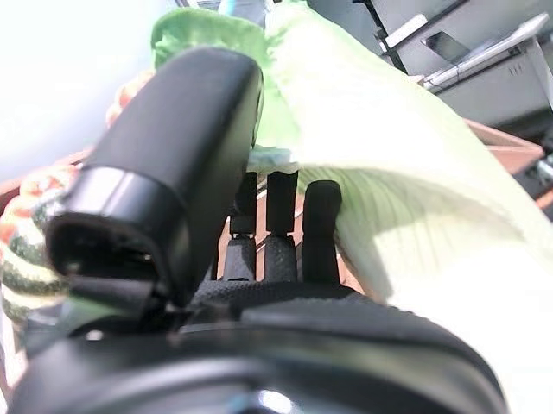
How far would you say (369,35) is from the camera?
1.665m
